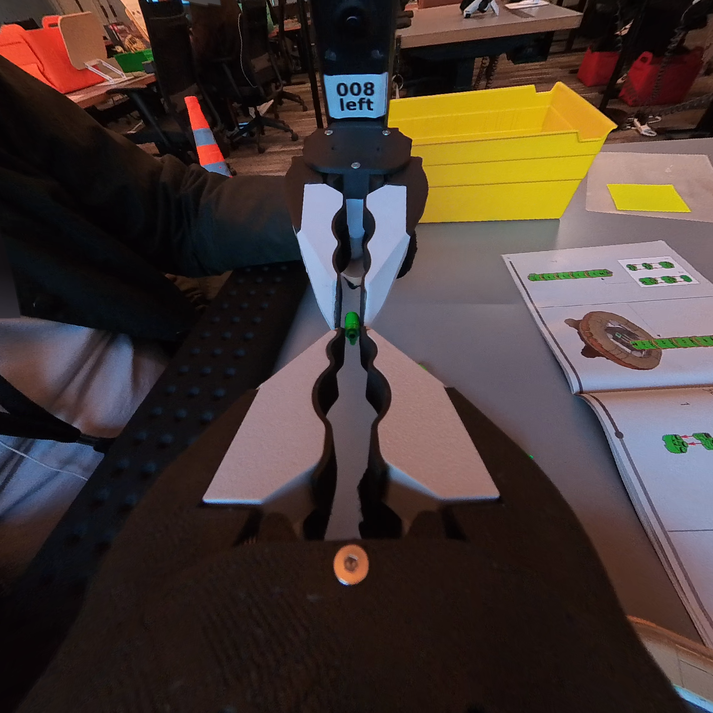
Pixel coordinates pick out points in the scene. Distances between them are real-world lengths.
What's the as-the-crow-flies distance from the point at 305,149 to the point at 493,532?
9.1 inches
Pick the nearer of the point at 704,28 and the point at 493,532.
the point at 493,532
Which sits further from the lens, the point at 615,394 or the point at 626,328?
the point at 626,328
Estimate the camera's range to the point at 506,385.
9.8 inches
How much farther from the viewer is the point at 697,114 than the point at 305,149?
85.1 inches
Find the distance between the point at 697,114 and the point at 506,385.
151.4 inches
